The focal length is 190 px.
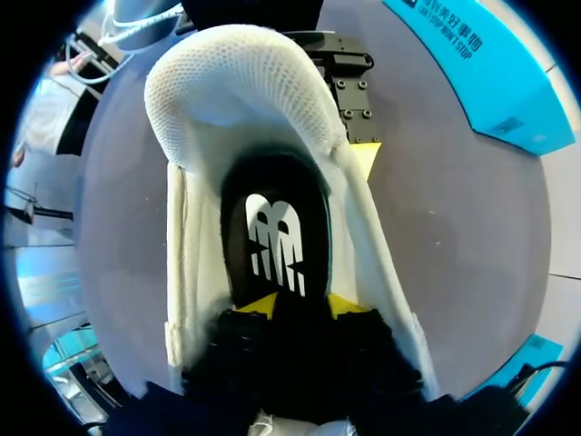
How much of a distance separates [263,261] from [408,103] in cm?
19.3

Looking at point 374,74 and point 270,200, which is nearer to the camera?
point 270,200

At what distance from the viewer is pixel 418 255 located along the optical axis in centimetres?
13.5

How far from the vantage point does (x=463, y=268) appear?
133 millimetres

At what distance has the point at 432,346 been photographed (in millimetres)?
131

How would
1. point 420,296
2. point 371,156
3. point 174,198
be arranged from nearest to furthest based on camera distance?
point 174,198, point 371,156, point 420,296

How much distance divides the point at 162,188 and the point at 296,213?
141mm

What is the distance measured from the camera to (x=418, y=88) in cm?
14.1

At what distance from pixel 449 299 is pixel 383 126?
0.564 ft

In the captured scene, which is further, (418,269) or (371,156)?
(418,269)

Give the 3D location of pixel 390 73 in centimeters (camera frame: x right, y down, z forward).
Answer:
(9.5, -16.2, 14.2)

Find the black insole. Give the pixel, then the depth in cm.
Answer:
(273, 236), 10.0 cm

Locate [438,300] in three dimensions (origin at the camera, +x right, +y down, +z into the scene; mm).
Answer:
(125, 70, 133)

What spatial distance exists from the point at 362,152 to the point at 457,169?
0.126 meters

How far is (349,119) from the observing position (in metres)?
0.093

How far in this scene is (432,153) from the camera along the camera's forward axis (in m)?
0.138

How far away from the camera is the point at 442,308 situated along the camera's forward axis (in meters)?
0.132

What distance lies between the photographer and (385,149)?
13.9 centimetres
